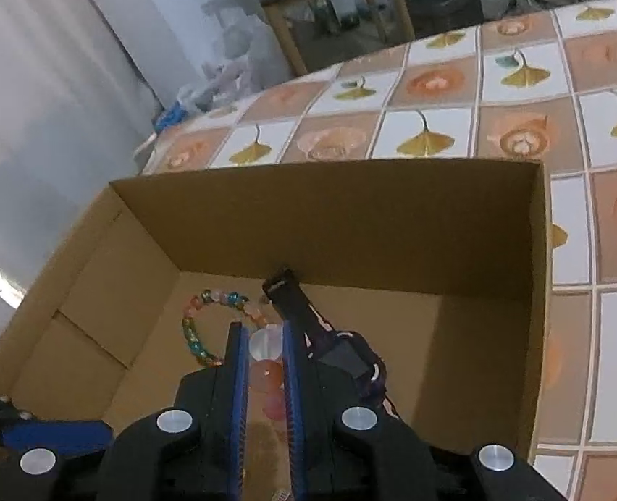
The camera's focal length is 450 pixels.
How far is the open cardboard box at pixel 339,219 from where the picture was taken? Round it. 26 centimeters
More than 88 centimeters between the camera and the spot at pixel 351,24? yes
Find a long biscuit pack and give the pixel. not in frame
